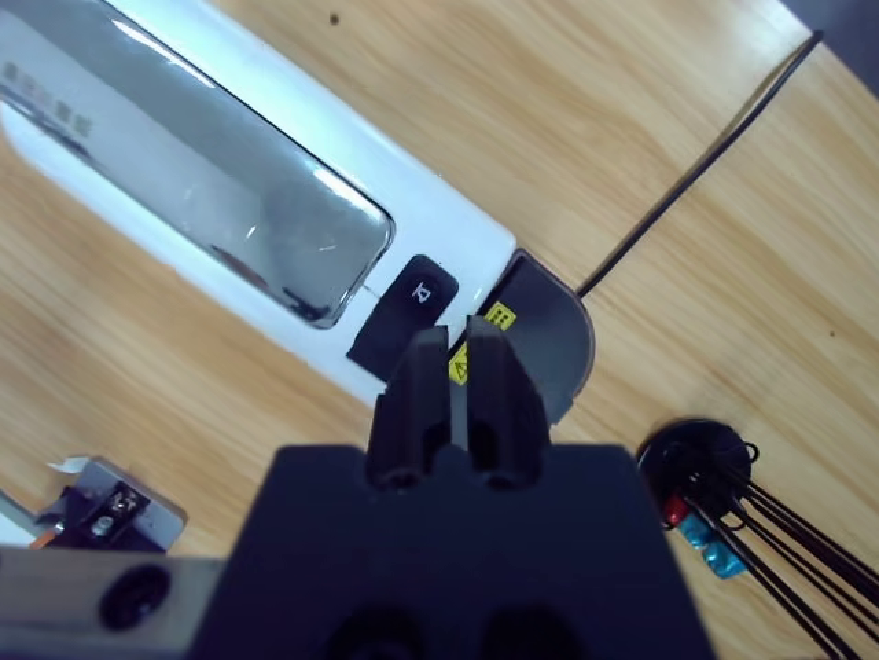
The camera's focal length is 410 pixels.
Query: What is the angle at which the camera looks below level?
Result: 82°
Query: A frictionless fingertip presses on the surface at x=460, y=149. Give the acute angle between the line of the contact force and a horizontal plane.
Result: 90°
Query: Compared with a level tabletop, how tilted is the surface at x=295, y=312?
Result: 15°
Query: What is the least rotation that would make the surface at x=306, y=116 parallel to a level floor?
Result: 29°
